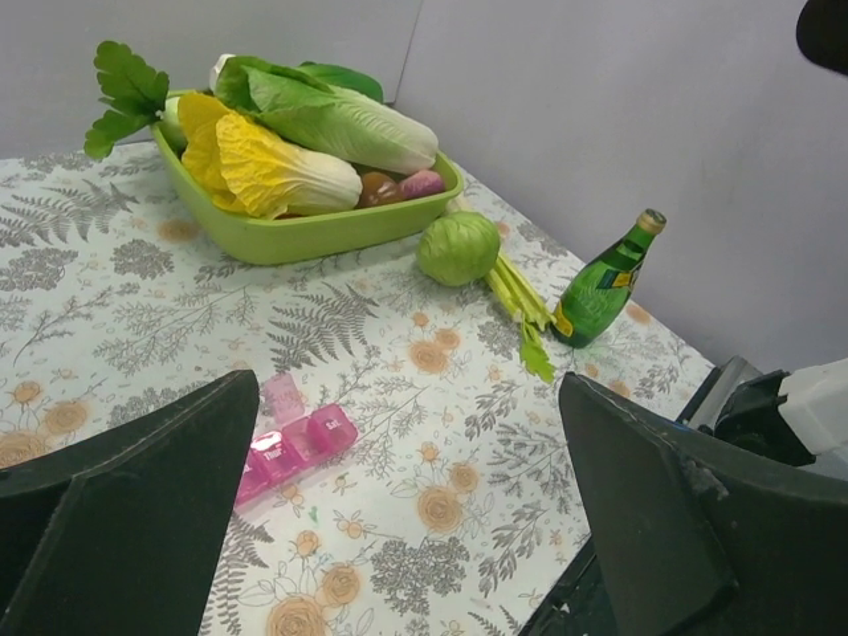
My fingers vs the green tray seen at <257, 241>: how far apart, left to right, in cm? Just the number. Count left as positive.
16.1
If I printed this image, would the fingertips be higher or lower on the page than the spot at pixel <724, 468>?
higher
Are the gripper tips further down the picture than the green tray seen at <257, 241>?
yes
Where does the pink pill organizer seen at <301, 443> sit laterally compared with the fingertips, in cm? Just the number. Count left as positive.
9.3
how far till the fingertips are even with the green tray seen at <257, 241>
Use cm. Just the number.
32.2
